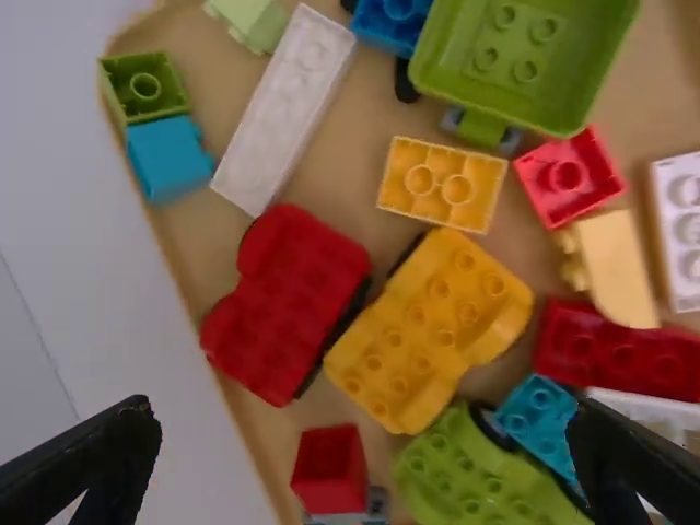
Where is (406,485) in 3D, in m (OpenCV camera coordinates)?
(0.023, 0.108, 0.210)

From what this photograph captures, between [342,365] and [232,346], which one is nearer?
[342,365]

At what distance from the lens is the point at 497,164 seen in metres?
0.176

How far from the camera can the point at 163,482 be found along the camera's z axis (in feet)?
0.930

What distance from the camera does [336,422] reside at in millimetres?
240

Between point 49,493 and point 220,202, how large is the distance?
0.182 metres

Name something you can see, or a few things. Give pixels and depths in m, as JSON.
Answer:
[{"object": "yellow brick", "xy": [442, 184], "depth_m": 0.182}, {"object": "white brick", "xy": [286, 111], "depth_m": 0.201}, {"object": "small red brick", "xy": [569, 177], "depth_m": 0.174}]

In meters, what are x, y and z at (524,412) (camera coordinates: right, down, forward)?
(0.075, 0.067, 0.194)

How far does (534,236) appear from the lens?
197mm

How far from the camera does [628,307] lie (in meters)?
0.167

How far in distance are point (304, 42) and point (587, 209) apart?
0.143m

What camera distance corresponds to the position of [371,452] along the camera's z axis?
238 mm

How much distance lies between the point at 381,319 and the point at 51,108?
231 millimetres

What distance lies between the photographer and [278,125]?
0.668 ft

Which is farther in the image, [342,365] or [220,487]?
[220,487]

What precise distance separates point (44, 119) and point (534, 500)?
1.106ft

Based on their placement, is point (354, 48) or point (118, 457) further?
point (354, 48)

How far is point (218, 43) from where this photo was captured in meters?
0.217
